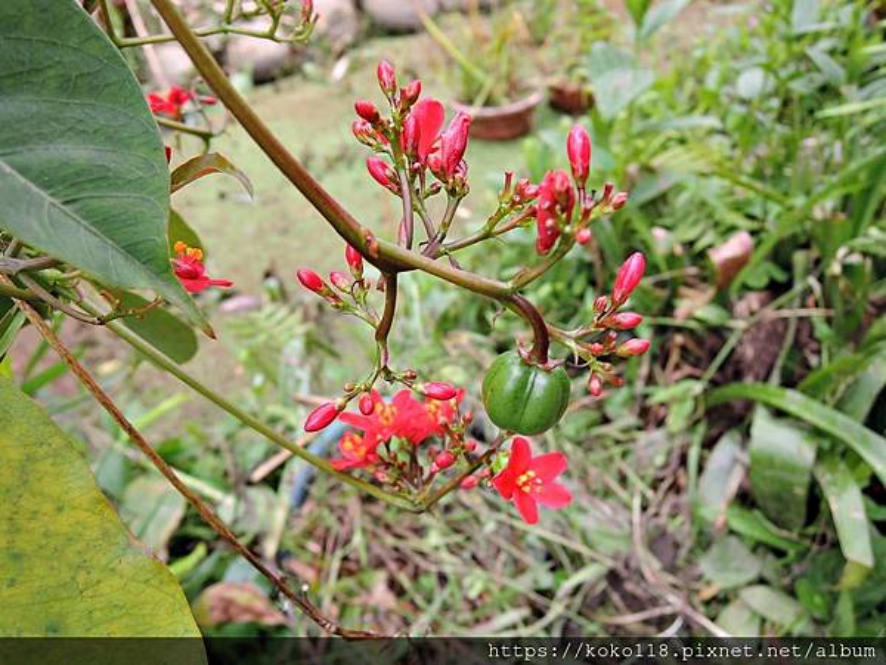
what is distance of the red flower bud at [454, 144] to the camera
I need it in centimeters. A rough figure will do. 37 centimeters
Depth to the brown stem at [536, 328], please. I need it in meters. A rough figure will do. 0.34 meters
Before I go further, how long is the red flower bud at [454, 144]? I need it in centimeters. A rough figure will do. 2 centimeters
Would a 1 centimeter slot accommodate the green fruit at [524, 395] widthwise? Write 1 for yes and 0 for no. 0
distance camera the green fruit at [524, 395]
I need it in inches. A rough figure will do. 14 inches
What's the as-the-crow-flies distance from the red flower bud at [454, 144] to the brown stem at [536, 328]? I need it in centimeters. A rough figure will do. 6 centimeters
